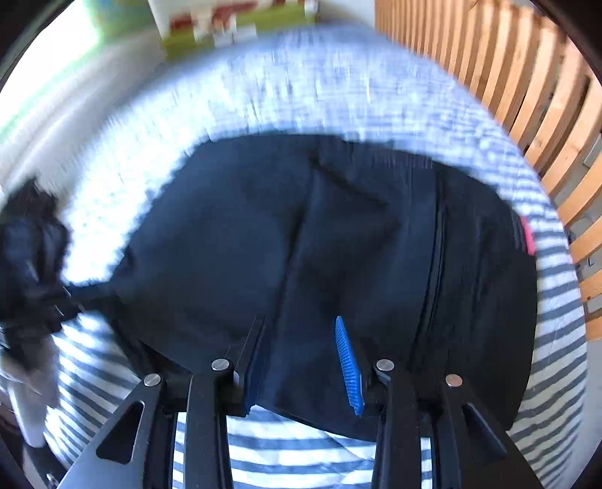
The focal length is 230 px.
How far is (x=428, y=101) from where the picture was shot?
0.250 meters

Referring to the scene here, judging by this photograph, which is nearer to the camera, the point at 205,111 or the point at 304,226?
the point at 304,226

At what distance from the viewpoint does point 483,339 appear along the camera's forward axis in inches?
5.11

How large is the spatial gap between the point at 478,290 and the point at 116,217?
0.409 m

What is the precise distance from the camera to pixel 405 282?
0.512 ft

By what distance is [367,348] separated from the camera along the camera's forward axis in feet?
0.286

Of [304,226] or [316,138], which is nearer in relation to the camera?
[304,226]

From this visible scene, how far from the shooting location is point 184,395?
0.209ft

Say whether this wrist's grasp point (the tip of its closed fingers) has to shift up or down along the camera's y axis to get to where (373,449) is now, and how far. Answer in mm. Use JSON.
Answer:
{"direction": "down", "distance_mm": 91}

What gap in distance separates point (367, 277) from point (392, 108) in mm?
245

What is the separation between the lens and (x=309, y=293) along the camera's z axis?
160 mm

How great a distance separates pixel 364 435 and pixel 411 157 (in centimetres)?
24.6

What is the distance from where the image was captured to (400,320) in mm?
146

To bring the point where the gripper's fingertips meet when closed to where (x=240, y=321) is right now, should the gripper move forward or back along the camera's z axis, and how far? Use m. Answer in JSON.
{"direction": "forward", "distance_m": 0.030}

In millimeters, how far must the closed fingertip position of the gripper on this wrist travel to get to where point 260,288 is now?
52

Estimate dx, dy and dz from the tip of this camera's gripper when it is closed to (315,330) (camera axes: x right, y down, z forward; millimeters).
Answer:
(8, 9, 21)

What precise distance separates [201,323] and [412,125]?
1.013 ft

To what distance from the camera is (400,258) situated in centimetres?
16.4

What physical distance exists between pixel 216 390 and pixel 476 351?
0.172m

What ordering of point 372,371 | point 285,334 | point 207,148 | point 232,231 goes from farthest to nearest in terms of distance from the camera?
point 207,148
point 232,231
point 285,334
point 372,371

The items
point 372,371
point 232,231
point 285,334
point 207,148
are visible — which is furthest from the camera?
point 207,148

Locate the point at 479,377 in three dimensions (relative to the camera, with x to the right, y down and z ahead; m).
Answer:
(0.131, 0.085, 0.118)

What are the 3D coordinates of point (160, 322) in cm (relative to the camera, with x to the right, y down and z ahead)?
(-11.6, 5.1, 16.4)

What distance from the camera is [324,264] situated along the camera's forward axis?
168 millimetres

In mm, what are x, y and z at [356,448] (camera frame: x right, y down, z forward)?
(38, 126, 117)

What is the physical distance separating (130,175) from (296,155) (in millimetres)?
268

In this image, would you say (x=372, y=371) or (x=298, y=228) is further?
(x=298, y=228)
